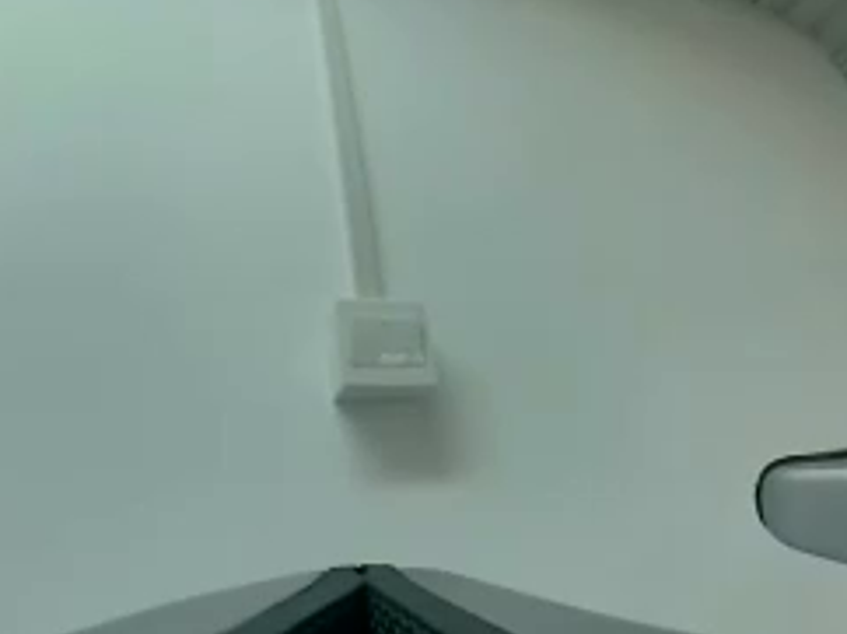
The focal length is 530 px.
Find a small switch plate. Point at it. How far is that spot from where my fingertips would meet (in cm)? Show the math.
Where the fingertips would meet: at (393, 549), depth ≈ 11.0 cm
Small switch plate: at (379, 334), depth ≈ 46.3 cm
Ahead = object depth - fingertip depth = 46.3 - 11.0 = 35.3 cm
Right of the fingertips ≈ 1.2 cm
Down from the fingertips ≈ -2.8 cm
Distance = sqrt(ahead^2 + right^2 + down^2) = sqrt(35.3^2 + 1.2^2 + (-2.8)^2) = 35.4 cm
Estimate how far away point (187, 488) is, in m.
0.41
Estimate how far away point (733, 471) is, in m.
0.56
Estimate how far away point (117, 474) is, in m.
0.40
